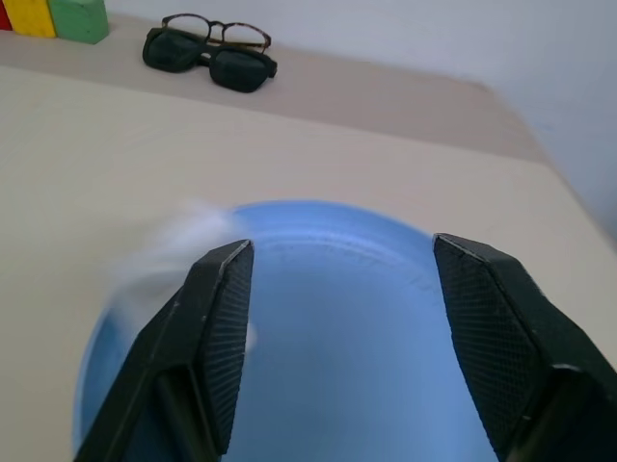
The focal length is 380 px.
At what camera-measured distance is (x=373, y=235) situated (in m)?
0.238

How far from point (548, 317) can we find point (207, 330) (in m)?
0.058

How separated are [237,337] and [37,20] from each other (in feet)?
1.751

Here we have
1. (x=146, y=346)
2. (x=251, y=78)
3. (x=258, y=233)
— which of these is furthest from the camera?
(x=251, y=78)

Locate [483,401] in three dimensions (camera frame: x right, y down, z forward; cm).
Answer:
(3.6, 3.4, 7.5)

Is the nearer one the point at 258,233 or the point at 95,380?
the point at 95,380

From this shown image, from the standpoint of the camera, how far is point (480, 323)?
0.075 m

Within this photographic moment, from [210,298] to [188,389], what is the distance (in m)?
0.016

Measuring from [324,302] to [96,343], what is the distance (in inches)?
4.14

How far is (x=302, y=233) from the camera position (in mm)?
230

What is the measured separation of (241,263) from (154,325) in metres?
0.026

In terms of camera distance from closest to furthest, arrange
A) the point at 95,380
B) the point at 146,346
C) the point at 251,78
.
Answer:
the point at 146,346, the point at 95,380, the point at 251,78

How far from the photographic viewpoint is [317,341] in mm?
179

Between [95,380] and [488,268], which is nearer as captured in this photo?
[488,268]

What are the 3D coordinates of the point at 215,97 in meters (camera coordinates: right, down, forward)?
(-0.090, -0.134, 0.380)

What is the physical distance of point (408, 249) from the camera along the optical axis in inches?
9.26

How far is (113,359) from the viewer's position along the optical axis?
146 millimetres

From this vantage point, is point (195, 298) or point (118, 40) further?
point (118, 40)

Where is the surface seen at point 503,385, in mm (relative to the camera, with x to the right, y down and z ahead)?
(36, 28, 68)

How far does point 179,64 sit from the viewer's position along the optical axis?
411mm

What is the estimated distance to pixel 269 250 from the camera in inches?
8.47

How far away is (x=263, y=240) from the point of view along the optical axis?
218 mm

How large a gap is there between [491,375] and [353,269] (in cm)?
14.8
